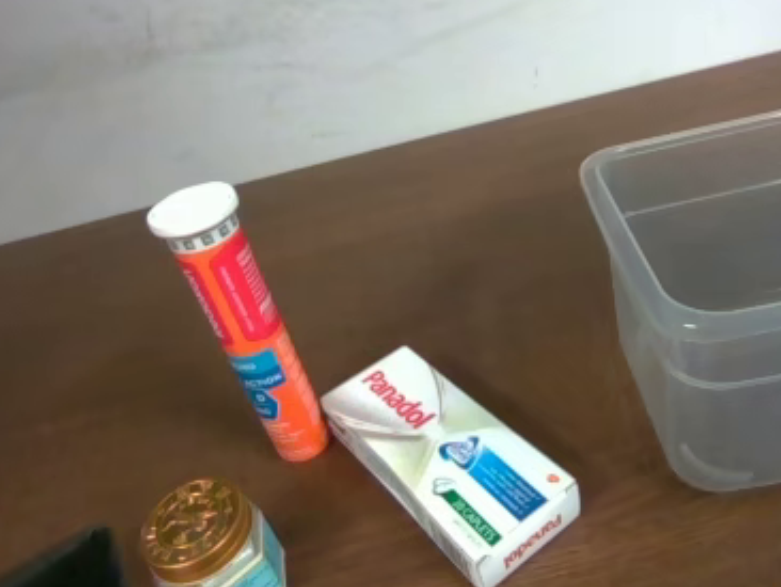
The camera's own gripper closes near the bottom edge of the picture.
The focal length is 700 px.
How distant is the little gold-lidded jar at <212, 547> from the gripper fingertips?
17.9 centimeters.
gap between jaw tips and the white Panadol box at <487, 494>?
17.6 centimeters.
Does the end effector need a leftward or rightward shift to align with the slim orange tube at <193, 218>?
Left.
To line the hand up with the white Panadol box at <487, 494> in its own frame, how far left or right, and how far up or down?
Right: 0.8 centimeters / down: 10.7 centimeters.
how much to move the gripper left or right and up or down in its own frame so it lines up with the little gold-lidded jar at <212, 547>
Left: 8.9 centimeters / down: 10.8 centimeters.
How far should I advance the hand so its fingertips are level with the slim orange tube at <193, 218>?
17.4 centimeters.
